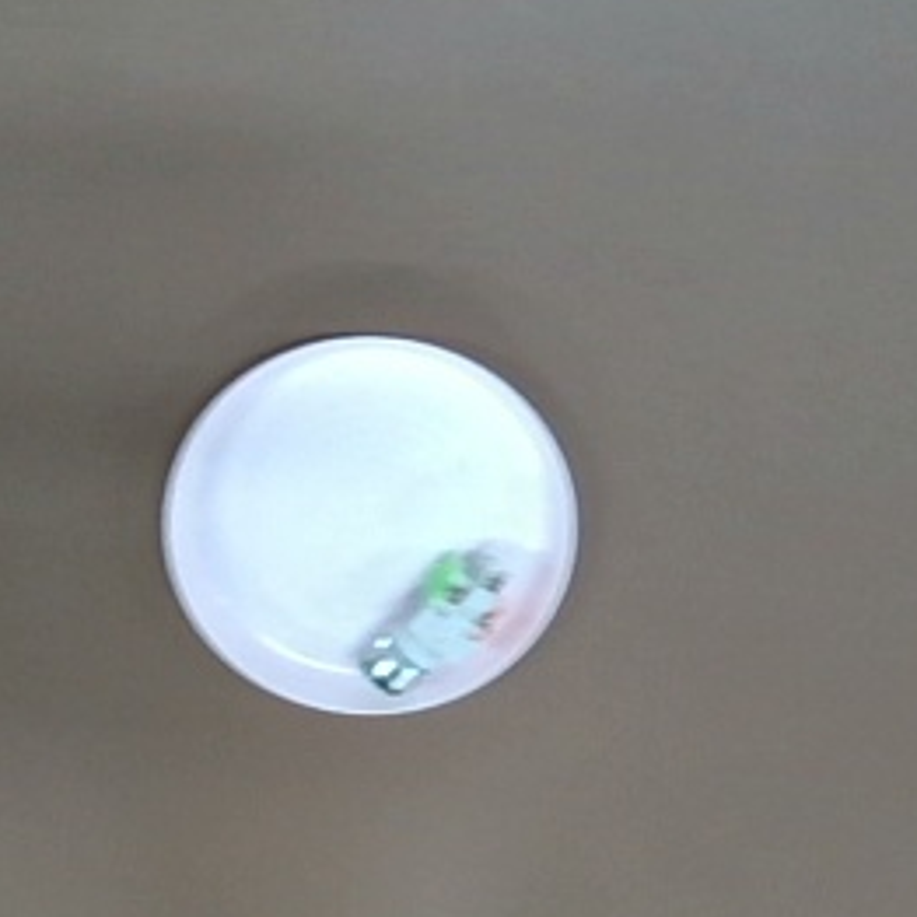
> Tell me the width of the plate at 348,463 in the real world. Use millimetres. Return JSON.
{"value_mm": 187}
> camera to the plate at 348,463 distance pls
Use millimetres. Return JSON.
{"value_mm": 619}
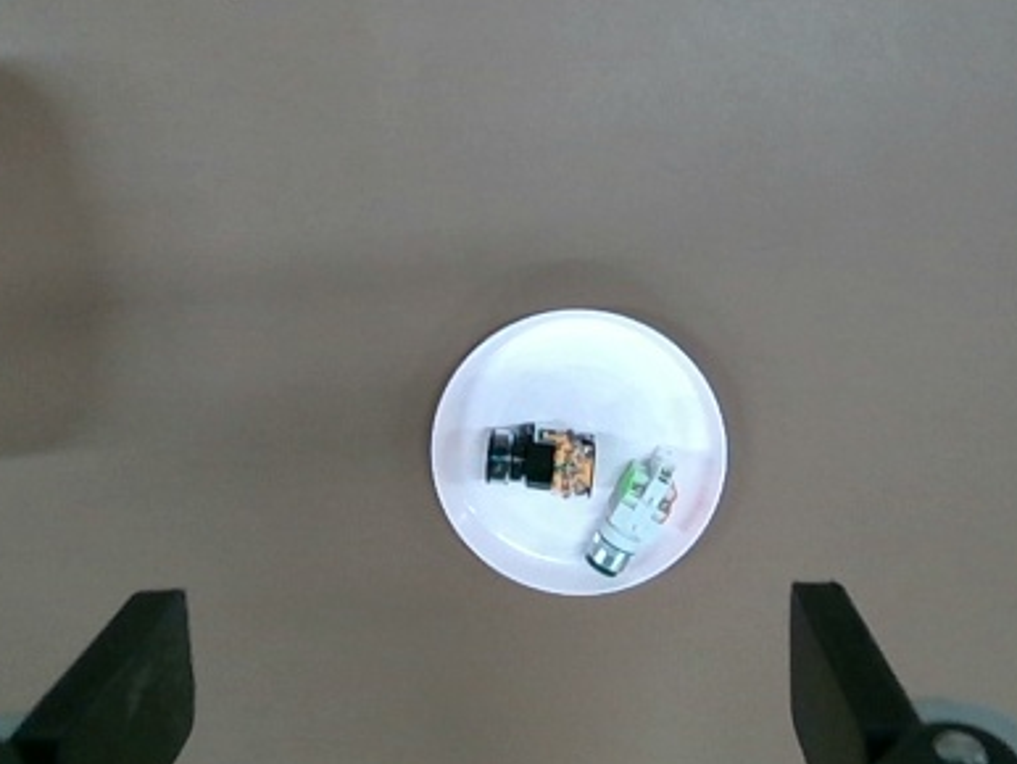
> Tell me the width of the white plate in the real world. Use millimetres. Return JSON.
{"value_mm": 184}
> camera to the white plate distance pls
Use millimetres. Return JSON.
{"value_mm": 646}
